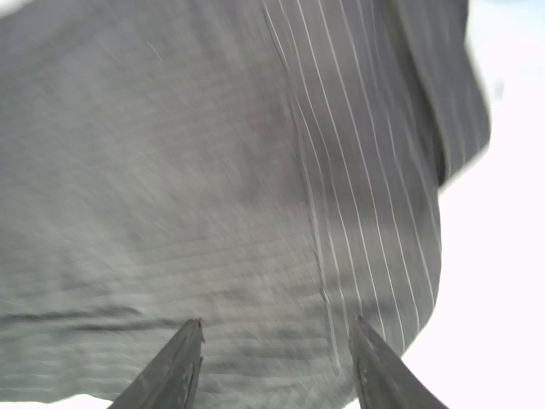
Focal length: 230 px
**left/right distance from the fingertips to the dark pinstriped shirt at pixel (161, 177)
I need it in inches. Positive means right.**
-4

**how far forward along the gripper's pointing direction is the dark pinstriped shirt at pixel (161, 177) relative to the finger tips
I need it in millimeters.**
137

